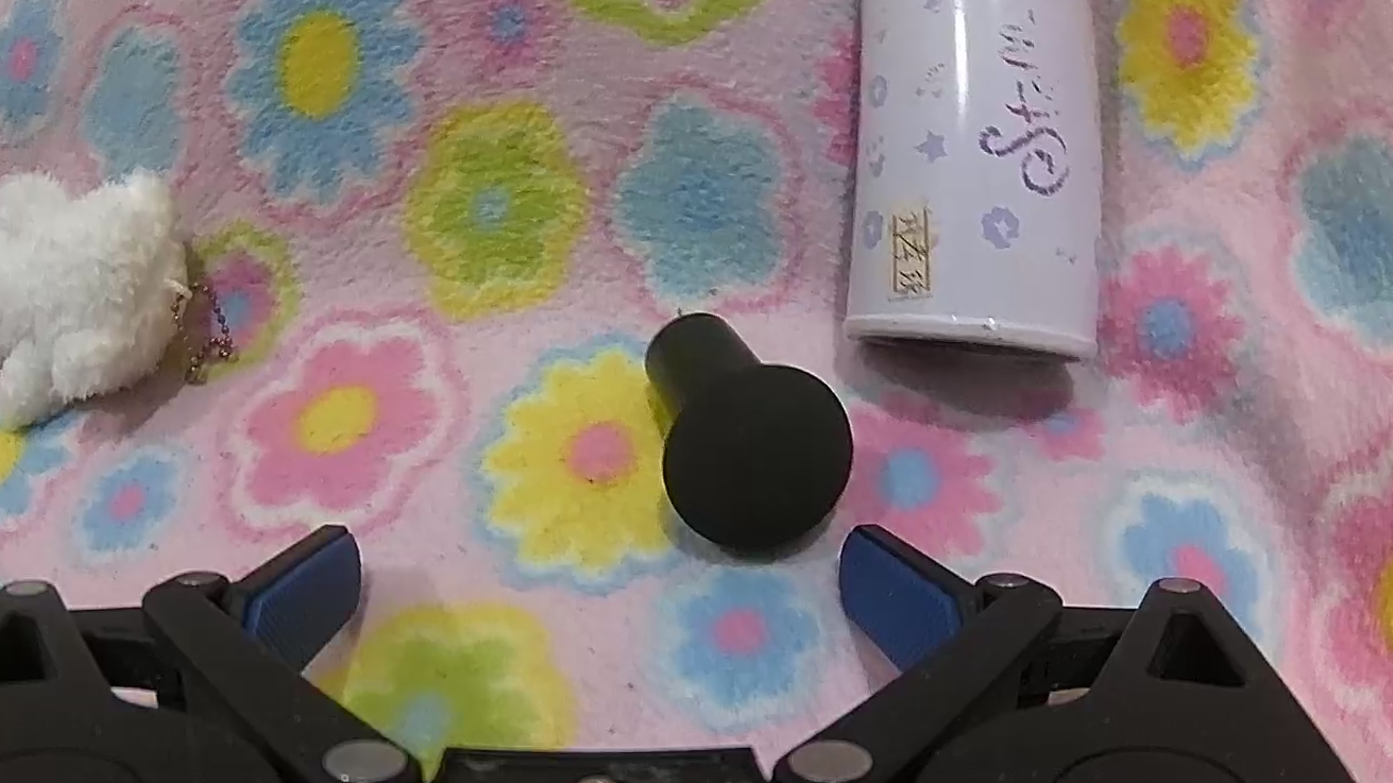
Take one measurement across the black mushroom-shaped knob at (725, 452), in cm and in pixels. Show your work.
Physical size ≈ 3.5 cm
Edge pixels: (683, 522), (778, 365)
Size in the image = √((778 - 683)² + (522 - 365)²) = 184 px
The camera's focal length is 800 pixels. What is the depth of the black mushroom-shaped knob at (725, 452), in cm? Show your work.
Distance from the camera = focal length · physical size / size in the image = 800 · 3.5 / 184 = 15.2 cm
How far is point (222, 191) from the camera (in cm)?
21.7
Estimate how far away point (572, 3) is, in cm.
19.6
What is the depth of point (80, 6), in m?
0.203
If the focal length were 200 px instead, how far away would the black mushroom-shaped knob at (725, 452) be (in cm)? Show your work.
Distance from the camera = focal length · physical size / size in the image = 200 · 3.5 / 184 = 3.8 cm
